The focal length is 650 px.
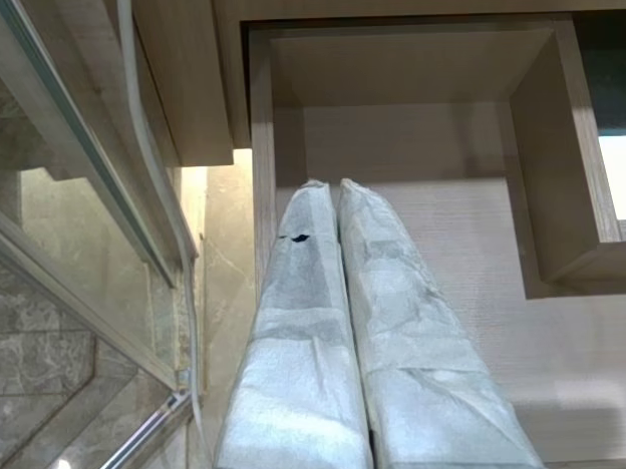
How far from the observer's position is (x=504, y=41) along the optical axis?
1.833ft

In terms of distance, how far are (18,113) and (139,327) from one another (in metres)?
0.268

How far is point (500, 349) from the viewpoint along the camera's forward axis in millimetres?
585

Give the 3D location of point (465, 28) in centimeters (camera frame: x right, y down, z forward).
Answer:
(12.3, -16.8, 53.9)

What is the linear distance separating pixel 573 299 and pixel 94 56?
17.91 inches

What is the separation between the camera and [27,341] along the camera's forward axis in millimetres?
817

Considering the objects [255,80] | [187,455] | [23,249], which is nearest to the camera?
[23,249]

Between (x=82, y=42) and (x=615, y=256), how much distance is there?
426 mm

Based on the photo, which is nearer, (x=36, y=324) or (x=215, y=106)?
(x=215, y=106)

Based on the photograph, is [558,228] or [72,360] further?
[72,360]

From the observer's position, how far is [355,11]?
485 millimetres

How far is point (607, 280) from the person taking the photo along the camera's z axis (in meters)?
0.609

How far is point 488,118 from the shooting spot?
0.655 meters

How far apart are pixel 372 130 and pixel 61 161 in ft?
1.131

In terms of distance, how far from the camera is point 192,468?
31.06 inches

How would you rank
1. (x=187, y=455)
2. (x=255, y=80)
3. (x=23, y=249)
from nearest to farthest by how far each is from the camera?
(x=23, y=249)
(x=255, y=80)
(x=187, y=455)

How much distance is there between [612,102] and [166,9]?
1.666 feet

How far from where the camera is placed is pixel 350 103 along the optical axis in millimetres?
647

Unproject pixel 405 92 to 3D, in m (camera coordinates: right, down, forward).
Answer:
(0.087, -0.136, 0.631)

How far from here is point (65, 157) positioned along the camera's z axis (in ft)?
1.259

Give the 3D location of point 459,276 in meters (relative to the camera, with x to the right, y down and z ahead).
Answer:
(0.132, 0.037, 0.605)

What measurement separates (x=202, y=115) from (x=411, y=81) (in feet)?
0.642

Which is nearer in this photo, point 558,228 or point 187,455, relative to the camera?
point 558,228
